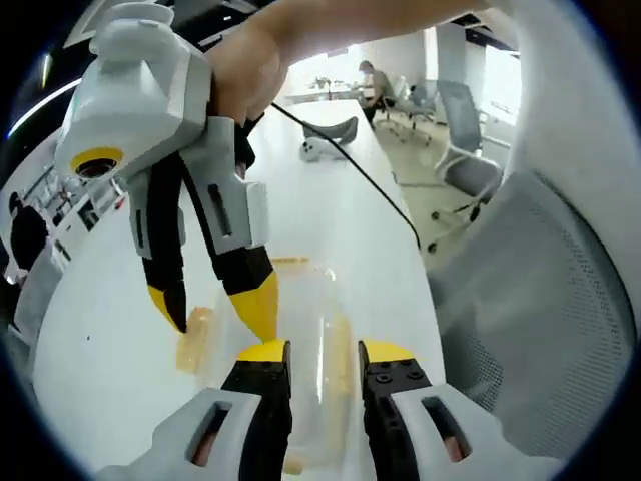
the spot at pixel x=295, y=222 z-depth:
34.5 centimetres
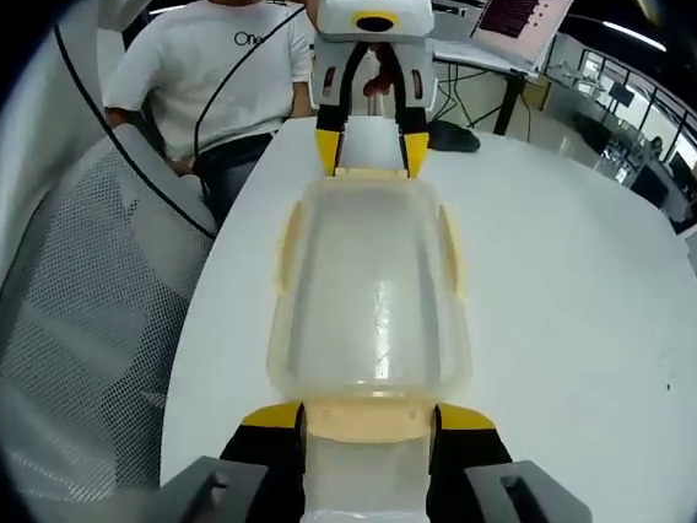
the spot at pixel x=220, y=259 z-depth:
23.3 centimetres
